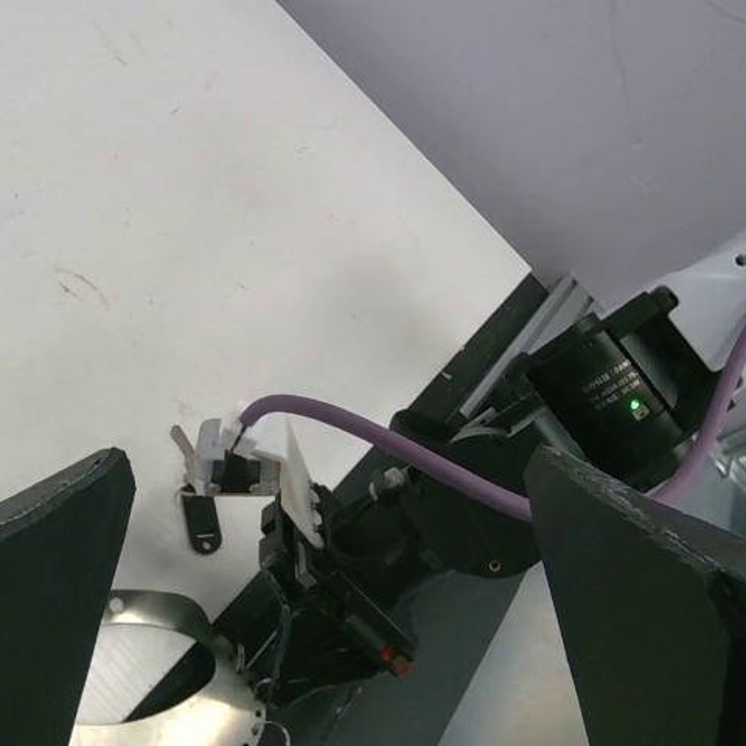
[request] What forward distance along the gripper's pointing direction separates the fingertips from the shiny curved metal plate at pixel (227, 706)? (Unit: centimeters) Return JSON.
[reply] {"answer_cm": 2}
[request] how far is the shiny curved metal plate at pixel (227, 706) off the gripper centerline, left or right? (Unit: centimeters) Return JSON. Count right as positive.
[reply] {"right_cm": -6}
